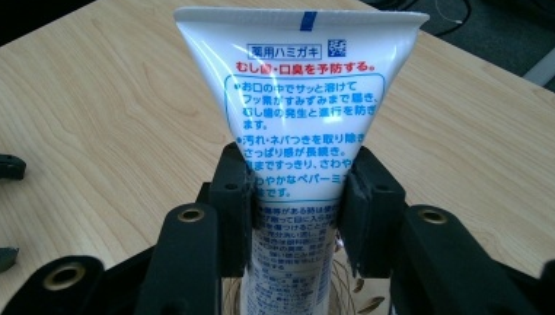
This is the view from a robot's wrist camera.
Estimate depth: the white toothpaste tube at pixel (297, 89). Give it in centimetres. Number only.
7.8
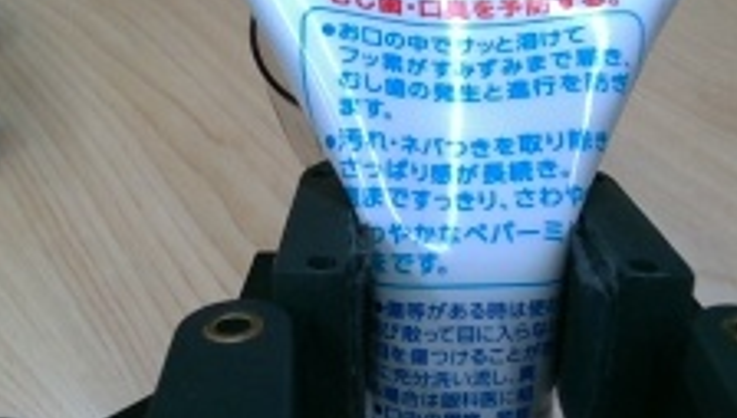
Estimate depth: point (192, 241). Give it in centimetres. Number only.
28.6
